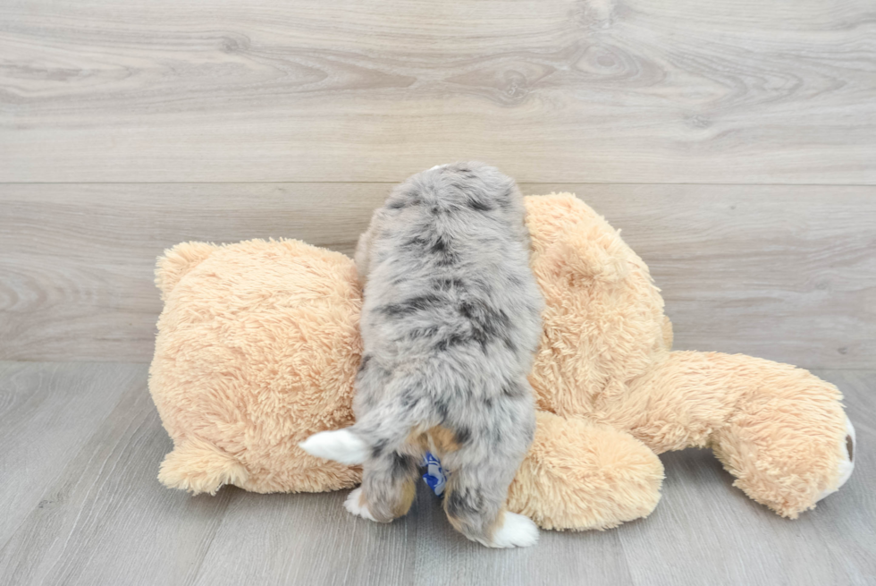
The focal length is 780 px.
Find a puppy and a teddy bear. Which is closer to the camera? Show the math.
Puppy: at (443, 351), depth ≈ 57.4 cm
Teddy bear: at (584, 381), depth ≈ 68.6 cm
Depths: 57.4 < 68.6
Closer: puppy
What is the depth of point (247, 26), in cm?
73.9
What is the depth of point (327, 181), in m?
0.79
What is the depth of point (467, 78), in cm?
74.6
